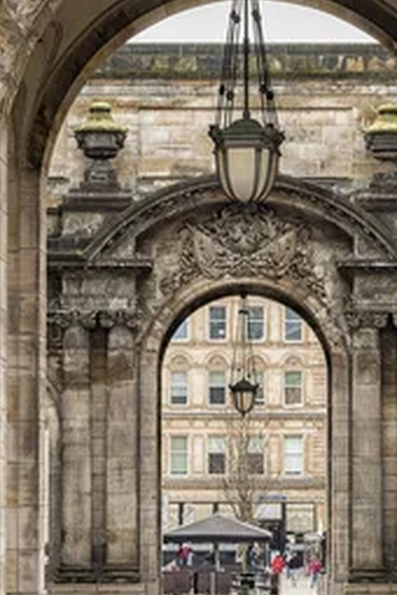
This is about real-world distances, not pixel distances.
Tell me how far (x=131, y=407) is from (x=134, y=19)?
21682 millimetres

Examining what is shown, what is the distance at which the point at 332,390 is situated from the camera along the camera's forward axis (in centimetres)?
5010

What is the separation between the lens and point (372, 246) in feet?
160

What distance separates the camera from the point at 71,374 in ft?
160

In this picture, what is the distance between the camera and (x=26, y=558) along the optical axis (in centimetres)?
2590

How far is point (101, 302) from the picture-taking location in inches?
1918

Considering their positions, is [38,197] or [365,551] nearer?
[38,197]

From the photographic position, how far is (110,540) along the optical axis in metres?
48.2

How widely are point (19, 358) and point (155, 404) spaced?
22.9 m

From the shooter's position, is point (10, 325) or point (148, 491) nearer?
point (10, 325)

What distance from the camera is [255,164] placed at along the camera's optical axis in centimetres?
2498

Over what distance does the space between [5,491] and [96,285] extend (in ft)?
78.1

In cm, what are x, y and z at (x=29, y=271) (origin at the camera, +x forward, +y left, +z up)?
(2633, 160, 24)

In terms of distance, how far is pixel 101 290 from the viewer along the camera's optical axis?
4876 centimetres

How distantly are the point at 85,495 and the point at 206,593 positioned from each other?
1118 inches

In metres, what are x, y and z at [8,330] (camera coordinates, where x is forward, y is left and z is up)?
(25.90, 1.77, -0.30)

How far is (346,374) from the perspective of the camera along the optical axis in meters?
49.3

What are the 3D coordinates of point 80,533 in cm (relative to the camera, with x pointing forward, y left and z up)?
(4808, 203, -406)

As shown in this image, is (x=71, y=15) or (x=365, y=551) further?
(x=365, y=551)

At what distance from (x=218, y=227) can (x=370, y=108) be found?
5547mm

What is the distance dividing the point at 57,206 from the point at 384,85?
7.46 m
